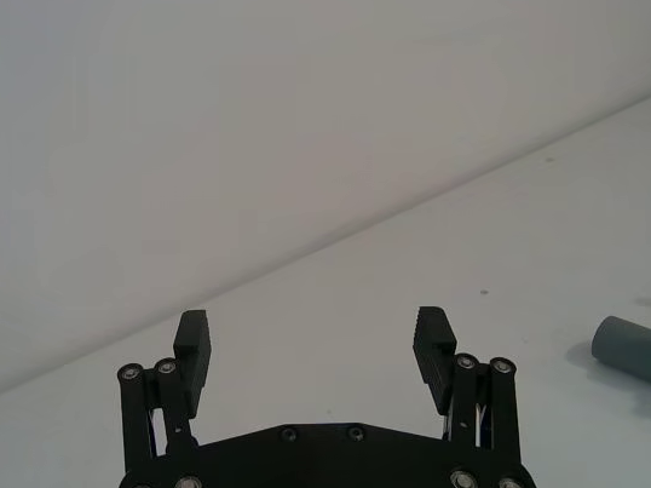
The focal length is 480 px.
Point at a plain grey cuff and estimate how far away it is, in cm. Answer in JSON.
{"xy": [635, 354], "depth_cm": 28.3}
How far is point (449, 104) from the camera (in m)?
0.518
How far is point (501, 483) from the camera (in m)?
0.102
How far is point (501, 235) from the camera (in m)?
0.465
